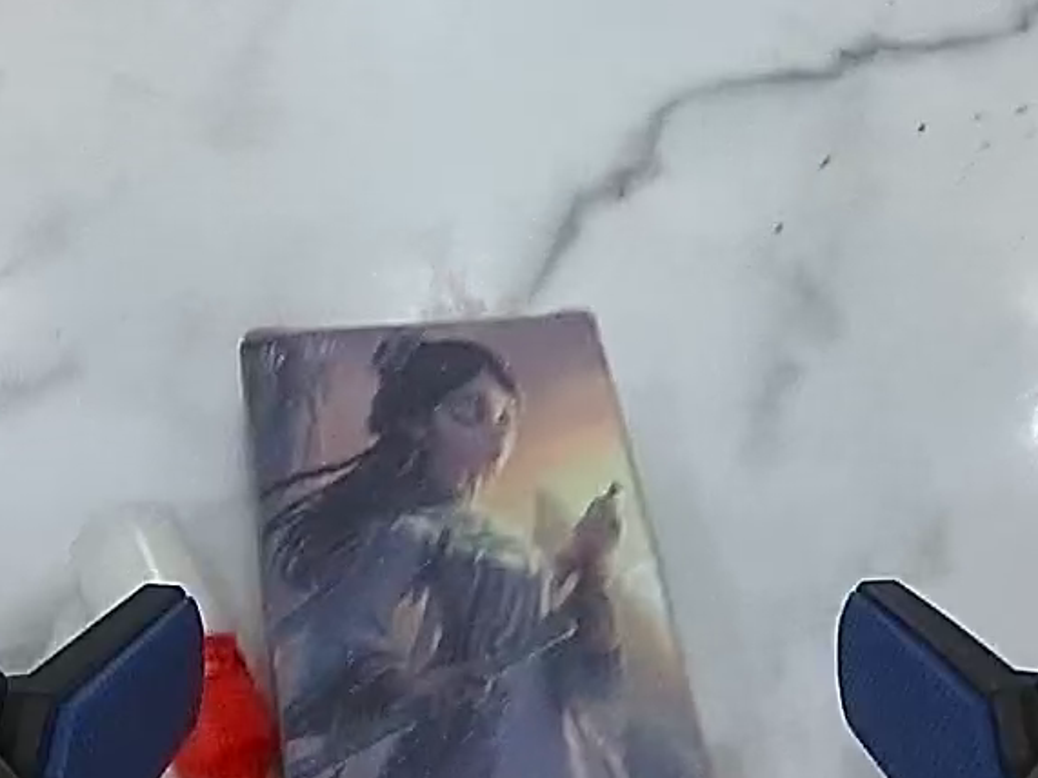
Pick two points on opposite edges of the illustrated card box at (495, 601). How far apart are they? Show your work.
Real span: about 5.7 cm
Endpoints: (265, 632), (660, 580)
Span in pixels = sqrt((660 - 265)^2 + (632 - 580)^2) = 398 px
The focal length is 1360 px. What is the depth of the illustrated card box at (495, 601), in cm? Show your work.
Depth = focal length * real span / span in pixels = 1360 * 5.7 / 398 = 19.5 cm
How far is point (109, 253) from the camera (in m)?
0.246
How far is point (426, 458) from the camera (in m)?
0.201
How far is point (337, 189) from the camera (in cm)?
26.2
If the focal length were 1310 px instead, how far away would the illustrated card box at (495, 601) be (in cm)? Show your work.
Depth = focal length * real span / span in pixels = 1310 * 5.7 / 398 = 18.8 cm
